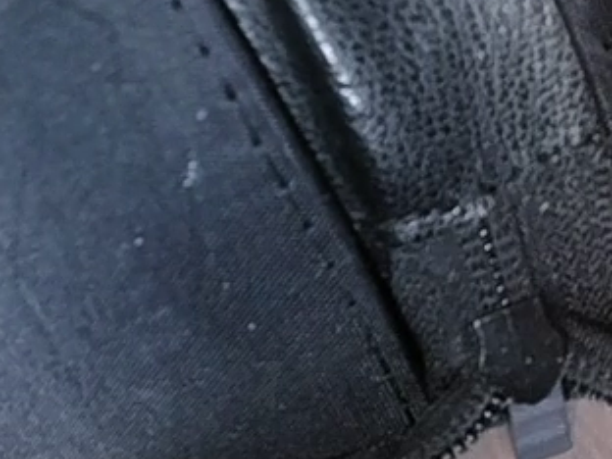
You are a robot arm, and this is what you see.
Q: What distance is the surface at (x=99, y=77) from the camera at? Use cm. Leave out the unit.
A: 7.1
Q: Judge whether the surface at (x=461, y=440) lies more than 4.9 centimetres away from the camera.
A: yep
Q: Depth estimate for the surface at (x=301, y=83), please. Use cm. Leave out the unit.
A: 7.0
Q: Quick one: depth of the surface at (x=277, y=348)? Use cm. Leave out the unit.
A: 8.2
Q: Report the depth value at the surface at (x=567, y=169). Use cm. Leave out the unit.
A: 7.3
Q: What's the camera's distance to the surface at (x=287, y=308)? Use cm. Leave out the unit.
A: 8.0
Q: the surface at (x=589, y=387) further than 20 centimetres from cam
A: nope
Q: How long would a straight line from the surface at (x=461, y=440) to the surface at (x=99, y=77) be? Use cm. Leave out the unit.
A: 6.3
